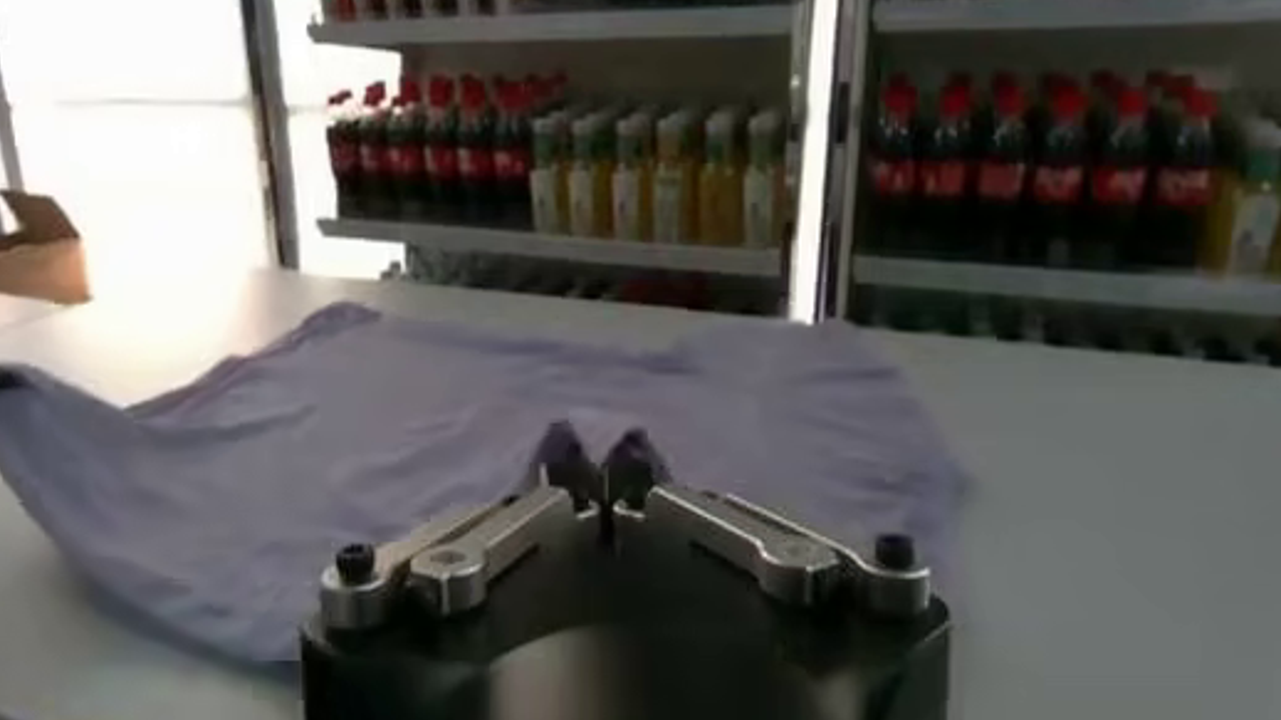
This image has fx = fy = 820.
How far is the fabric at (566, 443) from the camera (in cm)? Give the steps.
Actual size ≈ 55.5 cm
Edges: (38, 524), (906, 392)
Size in the image = √((906 − 38)² + (524 − 392)²) = 878 px
Depth = focal length × actual size / size in the image = 820 × 55.5 / 878 = 51.8 cm
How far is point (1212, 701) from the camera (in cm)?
33.2
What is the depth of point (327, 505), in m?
0.481
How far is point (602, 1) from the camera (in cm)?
131.5
